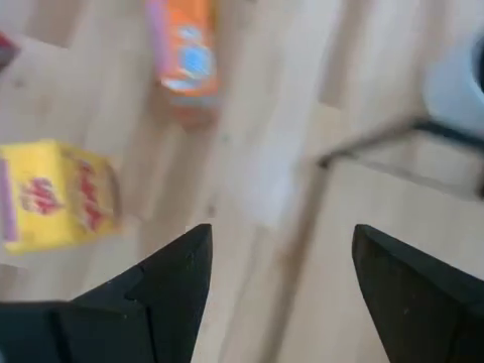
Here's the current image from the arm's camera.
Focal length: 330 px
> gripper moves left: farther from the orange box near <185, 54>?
No.
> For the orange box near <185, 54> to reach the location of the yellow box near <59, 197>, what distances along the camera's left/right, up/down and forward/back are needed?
Left by 81 mm, down by 100 mm, back by 13 mm.
